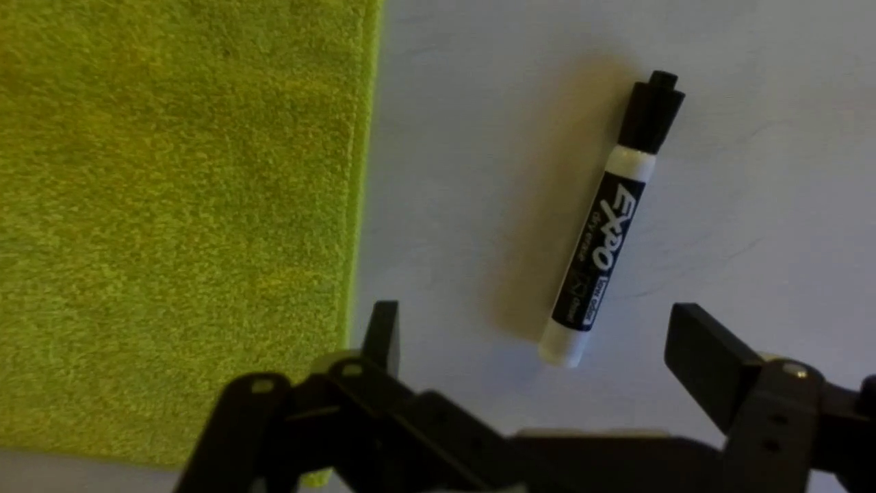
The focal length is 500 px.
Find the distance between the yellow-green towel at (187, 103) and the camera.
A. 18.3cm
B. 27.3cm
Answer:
A
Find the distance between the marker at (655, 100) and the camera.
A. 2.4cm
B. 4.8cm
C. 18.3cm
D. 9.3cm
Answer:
C
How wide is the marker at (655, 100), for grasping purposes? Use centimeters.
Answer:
1.6cm
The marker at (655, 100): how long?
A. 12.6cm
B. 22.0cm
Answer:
A
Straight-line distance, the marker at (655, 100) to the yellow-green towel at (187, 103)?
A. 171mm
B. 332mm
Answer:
A
